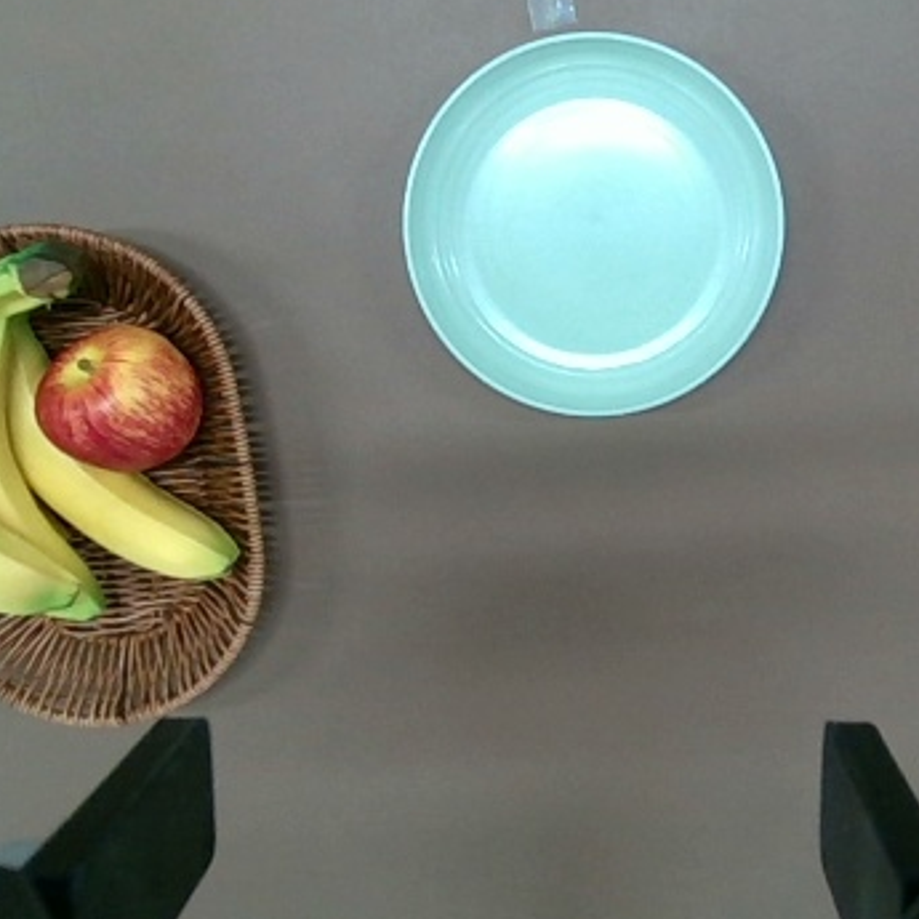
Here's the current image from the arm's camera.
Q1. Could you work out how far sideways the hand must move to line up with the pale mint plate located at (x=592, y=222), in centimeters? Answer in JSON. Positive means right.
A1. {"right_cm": 1.3}

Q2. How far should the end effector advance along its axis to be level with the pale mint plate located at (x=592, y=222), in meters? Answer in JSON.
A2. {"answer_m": 0.398}

